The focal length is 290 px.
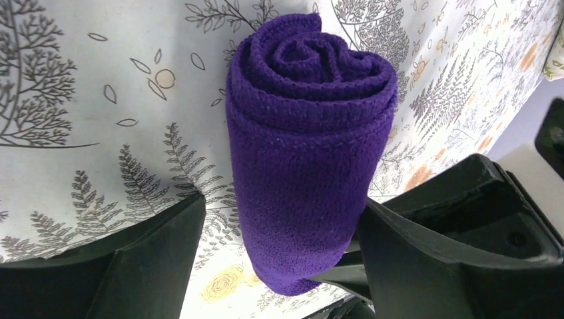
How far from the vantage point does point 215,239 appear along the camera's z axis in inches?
6.95

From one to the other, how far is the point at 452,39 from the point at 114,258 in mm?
281

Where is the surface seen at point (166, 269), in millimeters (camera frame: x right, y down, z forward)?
(-41, 39, 101)

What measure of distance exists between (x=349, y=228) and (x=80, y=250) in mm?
97

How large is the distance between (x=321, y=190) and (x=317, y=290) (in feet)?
1.018

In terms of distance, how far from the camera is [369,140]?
0.089m

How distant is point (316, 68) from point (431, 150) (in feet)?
1.071

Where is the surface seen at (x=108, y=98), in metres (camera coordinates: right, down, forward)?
(-0.060, -0.021, 0.098)

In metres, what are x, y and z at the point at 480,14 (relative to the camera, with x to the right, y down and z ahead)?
(0.173, -0.126, 0.248)

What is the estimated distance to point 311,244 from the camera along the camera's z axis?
0.125 metres

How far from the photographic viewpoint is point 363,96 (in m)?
0.086

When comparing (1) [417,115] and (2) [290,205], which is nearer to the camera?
(2) [290,205]

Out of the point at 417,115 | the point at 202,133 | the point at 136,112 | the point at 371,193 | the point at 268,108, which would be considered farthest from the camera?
the point at 371,193

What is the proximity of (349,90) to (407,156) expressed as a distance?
0.265m

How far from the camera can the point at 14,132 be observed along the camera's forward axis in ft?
0.285

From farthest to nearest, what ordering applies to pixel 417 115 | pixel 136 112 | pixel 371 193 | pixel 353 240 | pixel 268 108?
pixel 371 193 → pixel 417 115 → pixel 353 240 → pixel 136 112 → pixel 268 108

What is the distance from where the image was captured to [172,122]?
4.63 inches

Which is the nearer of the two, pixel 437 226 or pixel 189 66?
pixel 189 66

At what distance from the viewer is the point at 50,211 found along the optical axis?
10.5cm

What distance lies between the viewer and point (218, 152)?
0.466ft

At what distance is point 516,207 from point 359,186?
0.106 meters

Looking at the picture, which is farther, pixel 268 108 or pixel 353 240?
pixel 353 240

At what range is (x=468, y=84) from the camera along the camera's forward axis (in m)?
0.323
